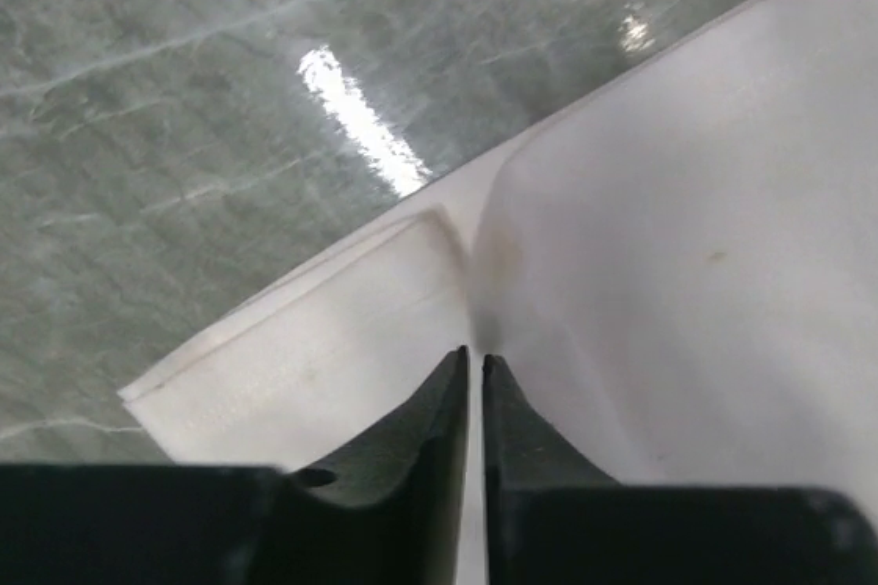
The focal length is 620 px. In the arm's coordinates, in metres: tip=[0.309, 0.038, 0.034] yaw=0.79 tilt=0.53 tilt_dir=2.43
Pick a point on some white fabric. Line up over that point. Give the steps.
White fabric: pixel (732, 273)
Where the gripper would land: (482, 327)
Error right in the image ≈ 0.067 m
Error up in the image ≈ 0.018 m
Image right, in the arm's axes = (cos(yaw), sin(yaw)) = (cos(0.79), sin(0.79)) = (0.704, 0.710)
Image up, in the arm's axes = (-sin(yaw), cos(yaw)) = (-0.710, 0.704)
Move = error right * image right + error up * image up = 0.067 * (0.704, 0.710) + 0.018 * (-0.710, 0.704) = (0.034, 0.060) m
New position = tip + move = (0.309, 0.038) + (0.034, 0.060) = (0.343, 0.098) m
Distance to move = sqrt(0.034^2 + 0.060^2) = 0.069 m
Lined up before the move (within 0.02 m)? 0.069 >= 0.02, so no
